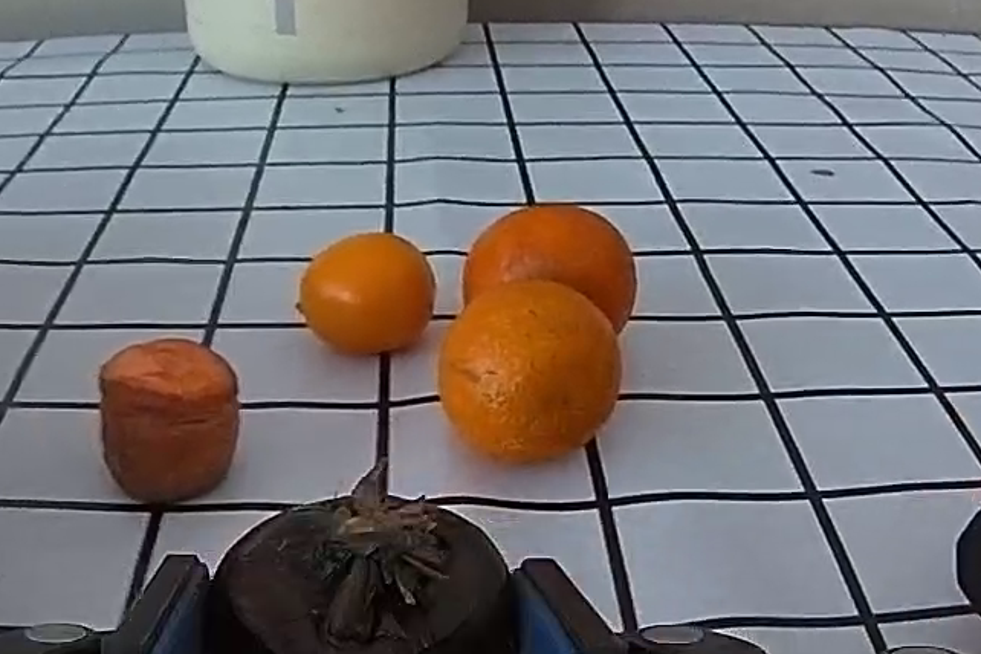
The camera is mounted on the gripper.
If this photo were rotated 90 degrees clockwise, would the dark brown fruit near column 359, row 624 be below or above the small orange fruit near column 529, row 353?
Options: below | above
above
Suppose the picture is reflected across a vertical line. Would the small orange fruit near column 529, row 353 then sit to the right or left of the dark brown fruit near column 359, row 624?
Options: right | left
left
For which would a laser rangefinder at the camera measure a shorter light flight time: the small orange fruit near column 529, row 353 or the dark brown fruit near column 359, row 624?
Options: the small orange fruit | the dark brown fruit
the dark brown fruit
